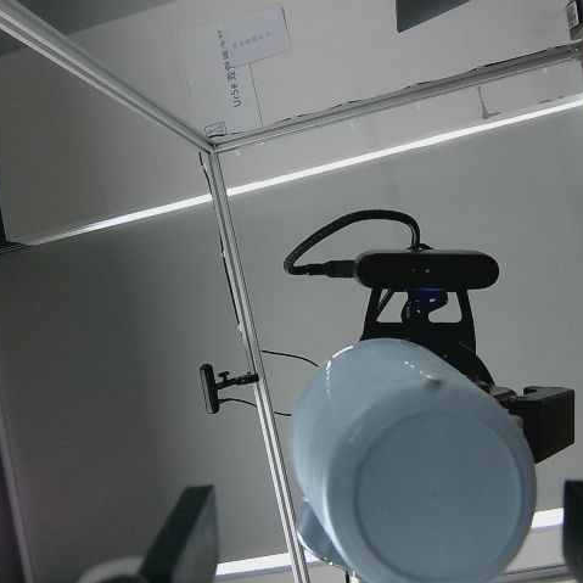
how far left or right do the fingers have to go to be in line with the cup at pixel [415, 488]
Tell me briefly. 11 mm to the right, approximately.
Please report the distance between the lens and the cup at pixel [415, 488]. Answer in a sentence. I'd say 184 mm.
